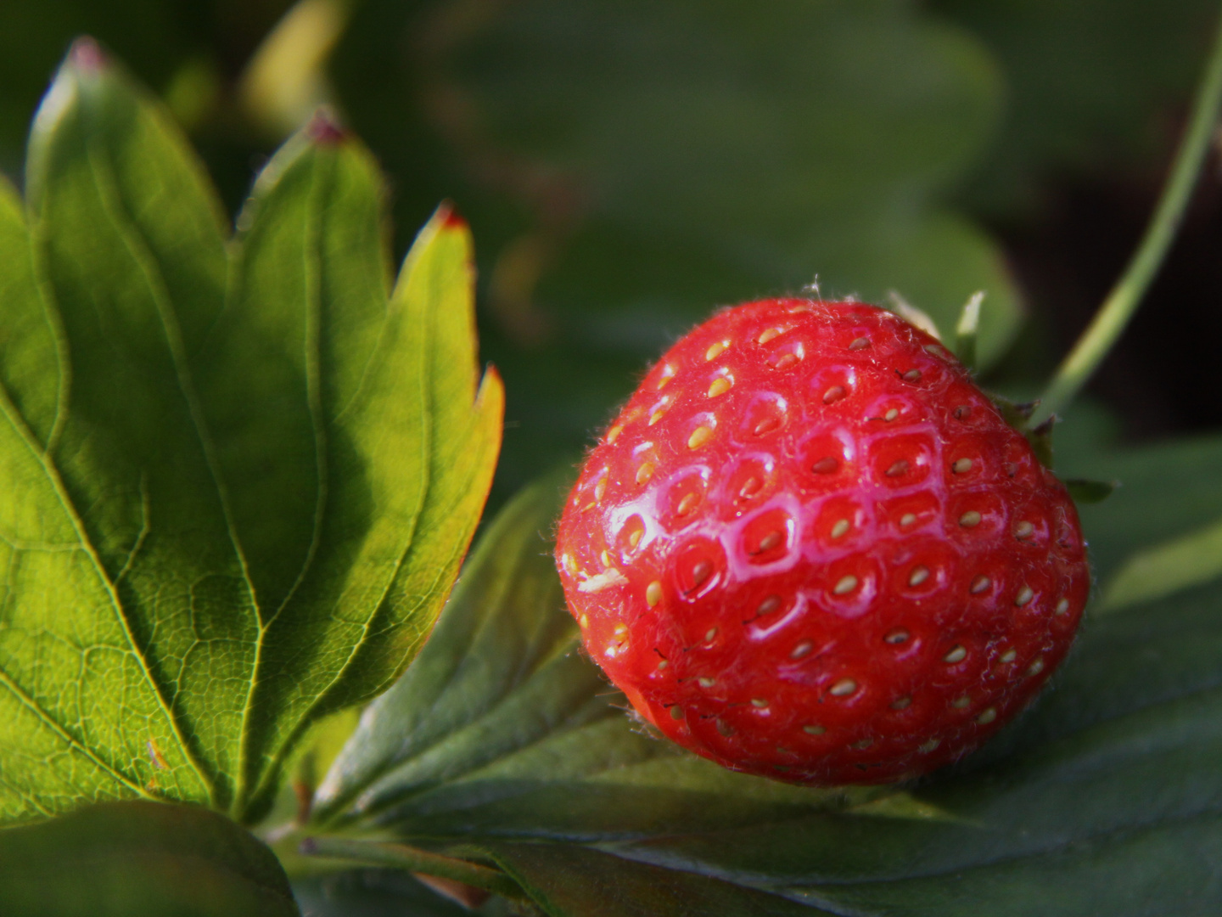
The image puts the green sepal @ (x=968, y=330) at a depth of 0.077 m.
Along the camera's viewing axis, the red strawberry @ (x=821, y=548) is 0.069 m out.
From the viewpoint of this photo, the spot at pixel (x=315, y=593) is 0.067 m away.
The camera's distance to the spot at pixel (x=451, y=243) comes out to 0.064 m.
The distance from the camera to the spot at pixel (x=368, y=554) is 0.067 m.
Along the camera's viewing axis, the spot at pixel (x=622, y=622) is 0.072 m out.
